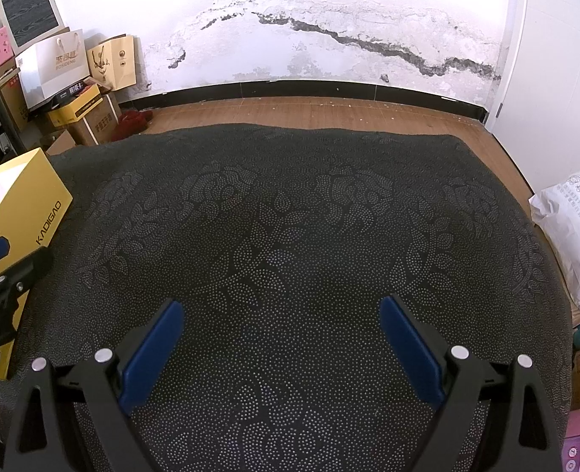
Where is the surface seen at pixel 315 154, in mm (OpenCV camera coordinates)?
(33, -105, 329)

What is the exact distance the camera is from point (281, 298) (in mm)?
216

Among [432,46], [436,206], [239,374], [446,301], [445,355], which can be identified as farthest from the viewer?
[432,46]

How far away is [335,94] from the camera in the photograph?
134.8 centimetres

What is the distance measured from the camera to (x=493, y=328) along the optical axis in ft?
0.599

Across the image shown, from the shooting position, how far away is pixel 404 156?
329mm

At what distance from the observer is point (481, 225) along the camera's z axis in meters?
0.254

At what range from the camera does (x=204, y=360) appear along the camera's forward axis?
184mm

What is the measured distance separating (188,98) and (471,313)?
1727mm

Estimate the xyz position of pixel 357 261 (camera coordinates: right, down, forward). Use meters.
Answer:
(0.063, 0.024, 0.235)

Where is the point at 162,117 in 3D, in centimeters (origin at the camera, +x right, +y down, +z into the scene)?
(-78.4, -73.2, 135.4)

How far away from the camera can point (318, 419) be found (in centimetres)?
15.6

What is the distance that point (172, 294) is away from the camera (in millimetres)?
218

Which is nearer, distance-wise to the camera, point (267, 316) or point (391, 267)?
point (267, 316)

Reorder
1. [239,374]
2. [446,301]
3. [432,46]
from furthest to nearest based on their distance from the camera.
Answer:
[432,46], [446,301], [239,374]

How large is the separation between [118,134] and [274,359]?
157.9 cm

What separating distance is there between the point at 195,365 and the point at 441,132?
59.28 inches

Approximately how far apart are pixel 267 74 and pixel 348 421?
1.555m

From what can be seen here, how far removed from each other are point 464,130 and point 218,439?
5.631ft

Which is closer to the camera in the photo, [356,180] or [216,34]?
[356,180]

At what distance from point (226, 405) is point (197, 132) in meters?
0.378

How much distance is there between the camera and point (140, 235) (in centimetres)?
25.9

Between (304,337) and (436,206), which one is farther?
(436,206)
